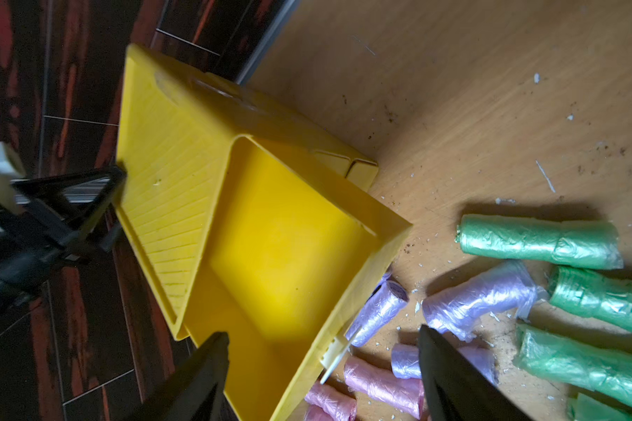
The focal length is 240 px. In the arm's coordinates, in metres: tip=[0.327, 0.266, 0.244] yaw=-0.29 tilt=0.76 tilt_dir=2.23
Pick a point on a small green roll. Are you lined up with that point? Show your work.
Small green roll: pixel (593, 373)
Spot straight below the gripper: (441, 246)
Gap right in the picture ≈ 0.120 m
Gap up in the picture ≈ -0.080 m
Picture right, in the arm's axes = (cos(yaw), sin(yaw)) = (cos(-0.29), sin(-0.29)) = (0.958, -0.286)
Picture up, in the arm's axes = (-sin(yaw), cos(yaw)) = (0.286, 0.958)
Move = gap right * picture right + gap up * picture up = 0.120 * (0.958, -0.286) + (-0.080) * (0.286, 0.958) = (0.092, -0.111) m
New position = tip + move = (0.327, 0.266) + (0.092, -0.111) = (0.419, 0.155) m
Length of the move = sqrt(0.092^2 + (-0.111)^2) = 0.144 m
Lined up (within 0.02 m)? 0.144 >= 0.02, so no
